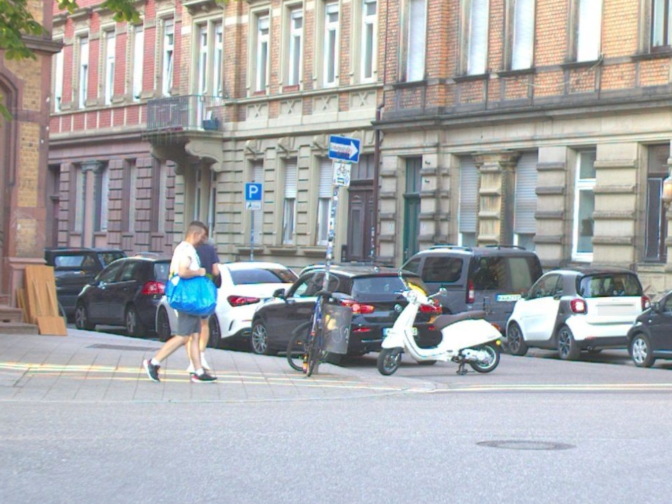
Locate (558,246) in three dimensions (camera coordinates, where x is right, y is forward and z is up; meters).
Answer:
(4.48, 47.81, 0.12)

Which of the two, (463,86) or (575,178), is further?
(463,86)

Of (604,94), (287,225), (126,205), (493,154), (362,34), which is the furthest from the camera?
(126,205)

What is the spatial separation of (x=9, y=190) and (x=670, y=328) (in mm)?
10589

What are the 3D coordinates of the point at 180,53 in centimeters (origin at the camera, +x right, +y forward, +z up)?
(-450, 6920, 570)

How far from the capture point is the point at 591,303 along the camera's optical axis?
39.1 m

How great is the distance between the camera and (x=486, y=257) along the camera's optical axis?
4279cm

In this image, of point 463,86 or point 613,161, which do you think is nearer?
point 613,161

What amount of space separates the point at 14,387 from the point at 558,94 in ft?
81.2

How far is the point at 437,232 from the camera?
175ft

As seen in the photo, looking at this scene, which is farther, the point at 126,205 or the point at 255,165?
the point at 126,205

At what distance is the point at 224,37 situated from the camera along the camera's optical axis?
66.0m

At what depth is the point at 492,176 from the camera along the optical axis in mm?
51134

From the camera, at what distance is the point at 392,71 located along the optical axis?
184 feet

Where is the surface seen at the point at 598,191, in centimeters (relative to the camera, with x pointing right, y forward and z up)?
(519, 4696, 119)

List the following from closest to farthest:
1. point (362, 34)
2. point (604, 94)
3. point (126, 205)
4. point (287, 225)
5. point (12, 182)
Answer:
point (12, 182) → point (604, 94) → point (362, 34) → point (287, 225) → point (126, 205)

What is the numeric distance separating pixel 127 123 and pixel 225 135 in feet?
33.7

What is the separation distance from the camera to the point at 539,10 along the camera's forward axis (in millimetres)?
49323

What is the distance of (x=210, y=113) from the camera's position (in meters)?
66.2

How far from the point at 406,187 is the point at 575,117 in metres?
7.71

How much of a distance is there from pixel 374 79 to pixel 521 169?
8.07m

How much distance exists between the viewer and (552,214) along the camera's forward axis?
48602 millimetres

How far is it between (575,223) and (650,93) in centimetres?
377
